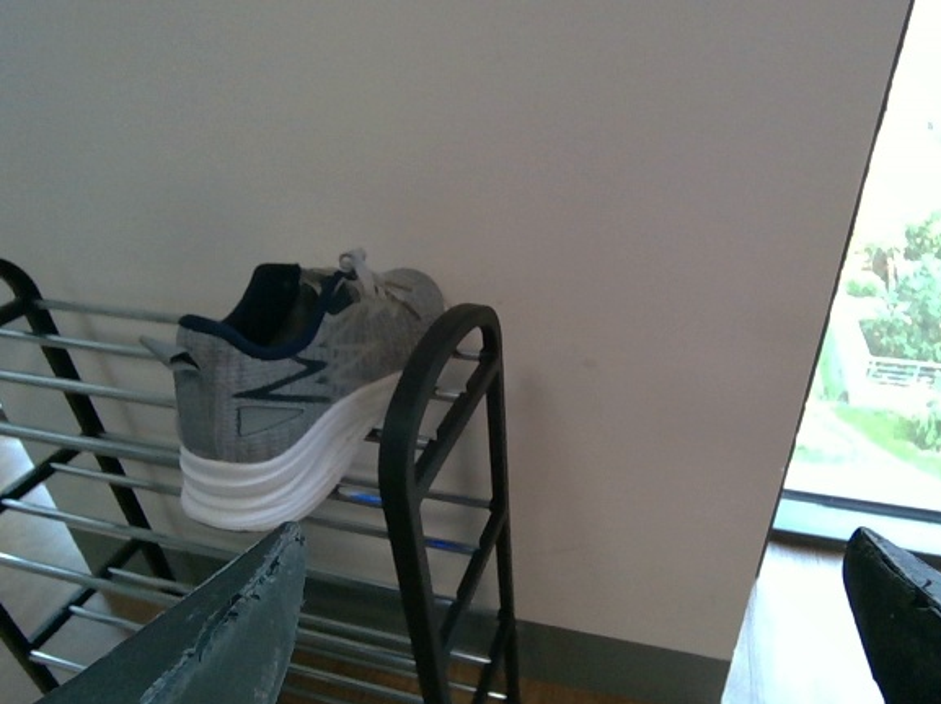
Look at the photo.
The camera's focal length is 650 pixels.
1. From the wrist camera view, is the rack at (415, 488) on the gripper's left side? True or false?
true
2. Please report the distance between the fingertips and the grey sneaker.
304 millimetres
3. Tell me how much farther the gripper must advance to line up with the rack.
210 millimetres
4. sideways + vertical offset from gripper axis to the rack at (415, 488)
left 68 millimetres, then down 153 millimetres
